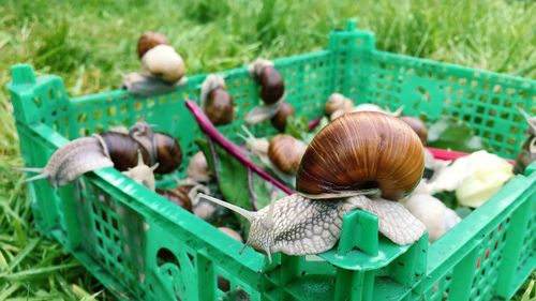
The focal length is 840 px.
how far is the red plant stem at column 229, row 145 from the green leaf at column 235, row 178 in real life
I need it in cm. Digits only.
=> 1.7
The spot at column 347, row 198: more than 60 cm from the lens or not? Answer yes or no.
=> no
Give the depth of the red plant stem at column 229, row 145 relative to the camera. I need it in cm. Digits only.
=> 39.9
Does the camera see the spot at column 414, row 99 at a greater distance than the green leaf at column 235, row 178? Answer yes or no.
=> yes
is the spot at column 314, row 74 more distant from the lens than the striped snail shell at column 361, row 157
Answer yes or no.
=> yes
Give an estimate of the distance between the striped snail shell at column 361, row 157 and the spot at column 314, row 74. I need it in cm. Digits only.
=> 25.1
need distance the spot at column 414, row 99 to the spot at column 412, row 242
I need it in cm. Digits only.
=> 24.0
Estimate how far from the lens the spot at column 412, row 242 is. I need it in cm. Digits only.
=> 25.7
